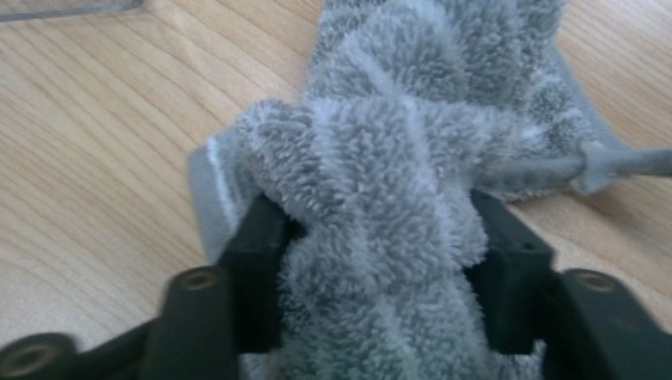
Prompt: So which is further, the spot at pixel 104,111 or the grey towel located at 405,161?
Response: spot at pixel 104,111

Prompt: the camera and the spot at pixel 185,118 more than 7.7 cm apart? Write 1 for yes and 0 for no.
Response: 1

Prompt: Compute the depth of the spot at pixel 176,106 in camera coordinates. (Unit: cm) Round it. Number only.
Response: 13

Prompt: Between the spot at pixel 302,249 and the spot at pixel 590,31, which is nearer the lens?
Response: spot at pixel 302,249

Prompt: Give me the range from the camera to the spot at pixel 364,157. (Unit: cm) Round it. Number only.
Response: 8

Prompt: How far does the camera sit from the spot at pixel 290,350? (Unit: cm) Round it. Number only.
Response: 8

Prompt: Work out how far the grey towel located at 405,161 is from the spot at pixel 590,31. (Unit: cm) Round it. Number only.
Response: 11

